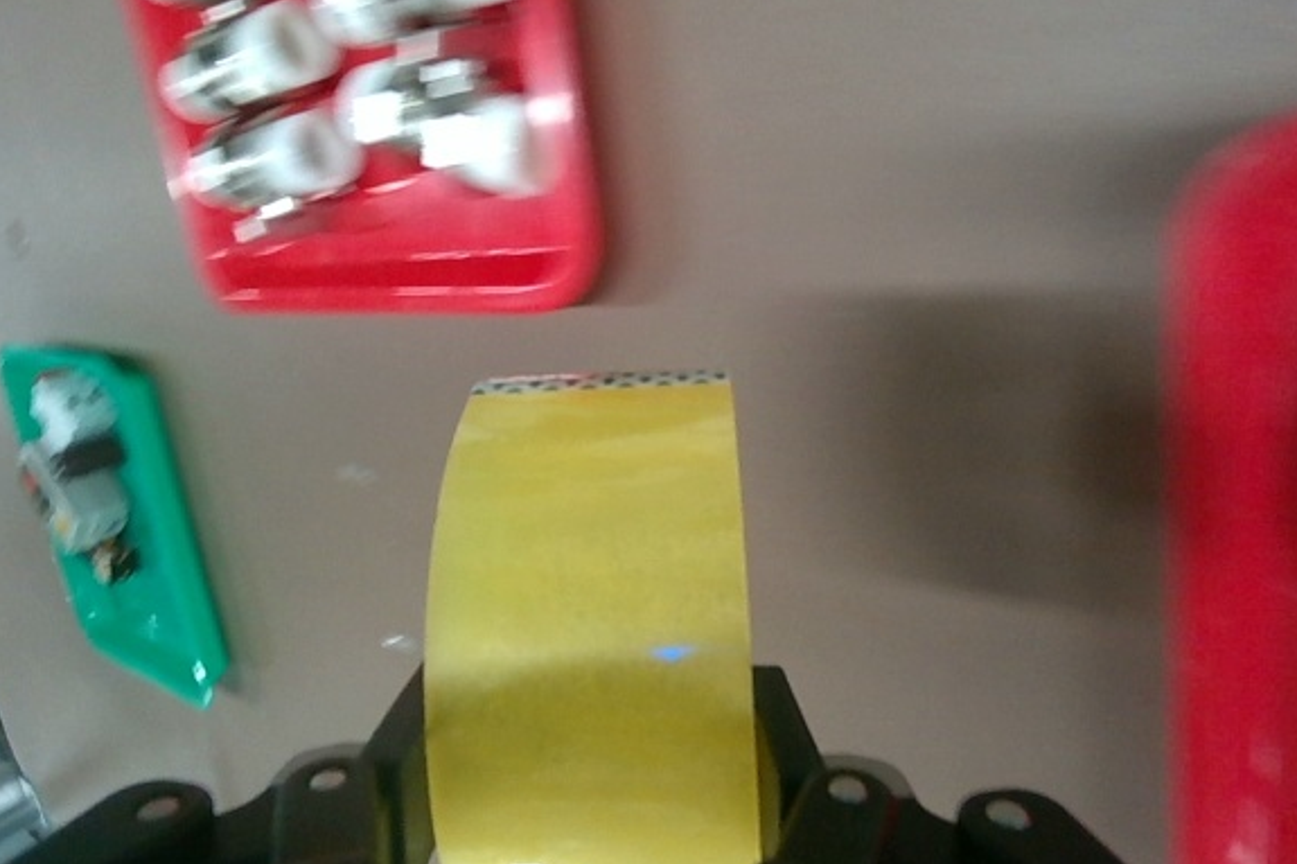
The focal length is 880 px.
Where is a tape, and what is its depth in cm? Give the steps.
Pixel: (585, 668)
Edges: (425, 660), (749, 647)
Size in the image = sqrt((749 - 425)**2 + (660 - 647)**2) = 324 px
Real size ~ 5.1 cm
Depth = focal length * real size / size in the image = 880 * 5.1 / 324 = 13.9 cm
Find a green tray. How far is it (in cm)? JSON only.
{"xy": [154, 621], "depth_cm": 83.8}
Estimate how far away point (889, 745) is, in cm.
39.7
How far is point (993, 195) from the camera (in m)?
0.302
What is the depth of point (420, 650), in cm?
60.2
